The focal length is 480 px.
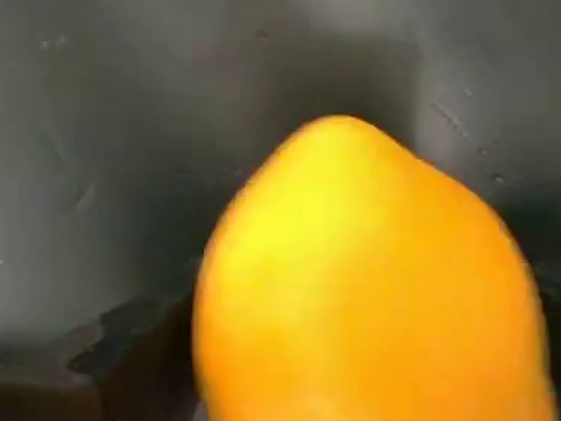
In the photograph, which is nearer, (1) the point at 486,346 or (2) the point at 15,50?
(1) the point at 486,346

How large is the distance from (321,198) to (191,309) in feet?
0.103

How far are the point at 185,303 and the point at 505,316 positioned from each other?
0.053 m

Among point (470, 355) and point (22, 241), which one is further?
point (22, 241)

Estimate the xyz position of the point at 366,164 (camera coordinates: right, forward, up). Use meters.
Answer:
(0.014, 0.078, 0.008)

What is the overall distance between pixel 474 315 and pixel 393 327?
0.013 metres

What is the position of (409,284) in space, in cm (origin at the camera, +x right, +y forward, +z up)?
(1.9, 7.0, -1.1)

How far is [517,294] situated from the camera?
7.5 centimetres

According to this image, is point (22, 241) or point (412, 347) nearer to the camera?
point (412, 347)

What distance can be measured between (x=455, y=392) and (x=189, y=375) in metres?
0.046

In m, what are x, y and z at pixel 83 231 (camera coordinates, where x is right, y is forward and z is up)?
(-0.041, 0.102, -0.004)

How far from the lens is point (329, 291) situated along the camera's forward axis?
6.9cm

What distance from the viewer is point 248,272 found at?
0.246 feet

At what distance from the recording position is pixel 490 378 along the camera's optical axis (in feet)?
0.226

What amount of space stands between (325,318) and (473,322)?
23mm

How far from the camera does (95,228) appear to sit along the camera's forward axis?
10.1 cm

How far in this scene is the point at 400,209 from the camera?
7.4cm

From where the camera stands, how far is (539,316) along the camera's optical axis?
7.8 cm

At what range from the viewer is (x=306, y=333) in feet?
0.224

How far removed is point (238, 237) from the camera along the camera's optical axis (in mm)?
79

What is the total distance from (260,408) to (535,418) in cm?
4.2
